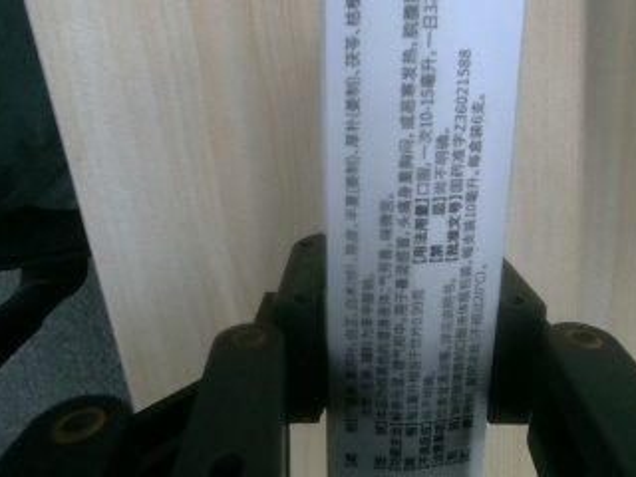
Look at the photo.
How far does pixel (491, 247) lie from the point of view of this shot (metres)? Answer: ~0.066 metres
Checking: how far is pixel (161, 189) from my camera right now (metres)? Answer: ~0.163 metres
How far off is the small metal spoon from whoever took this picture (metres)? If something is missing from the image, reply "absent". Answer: absent
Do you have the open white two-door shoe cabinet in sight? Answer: nope
